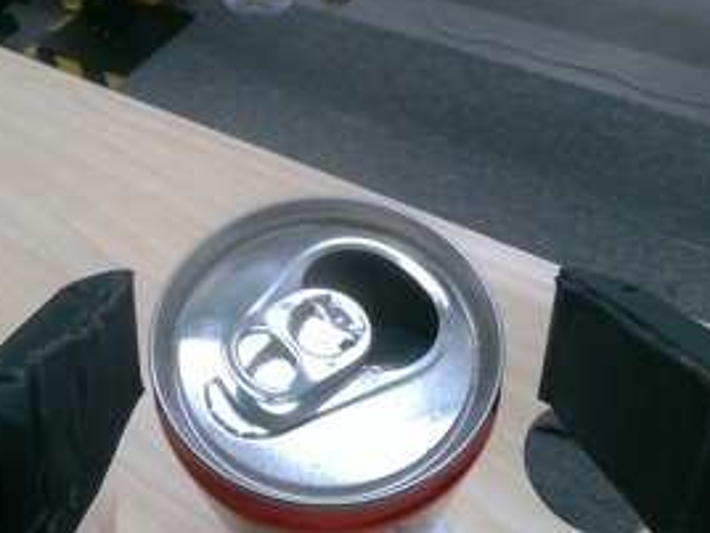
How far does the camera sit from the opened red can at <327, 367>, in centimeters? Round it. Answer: 9 centimeters
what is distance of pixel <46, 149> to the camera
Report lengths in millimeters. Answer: 318 millimeters
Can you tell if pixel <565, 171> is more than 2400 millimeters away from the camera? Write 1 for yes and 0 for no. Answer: 0
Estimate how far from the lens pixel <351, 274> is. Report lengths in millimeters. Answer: 98 millimeters
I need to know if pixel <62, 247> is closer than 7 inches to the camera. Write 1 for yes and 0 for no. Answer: 0
